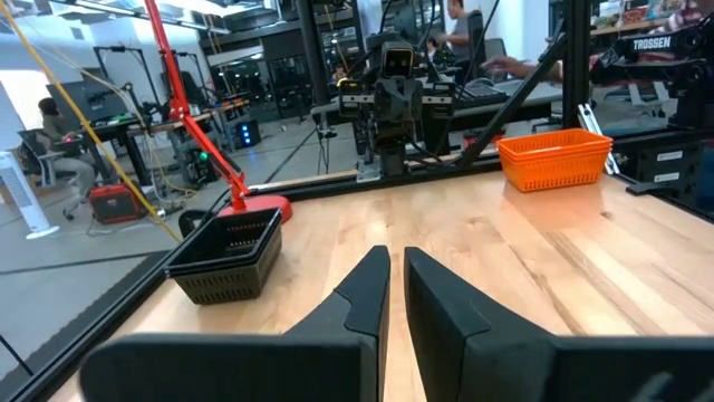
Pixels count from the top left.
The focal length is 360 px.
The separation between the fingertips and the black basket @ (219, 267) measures 0.362 meters.
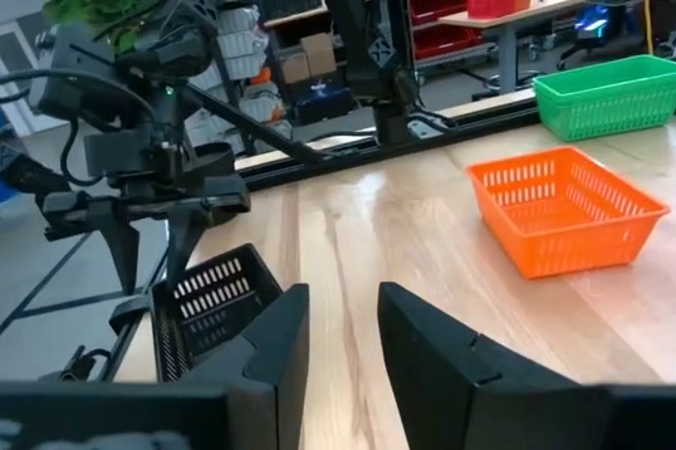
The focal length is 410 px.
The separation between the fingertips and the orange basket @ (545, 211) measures 0.408 meters.
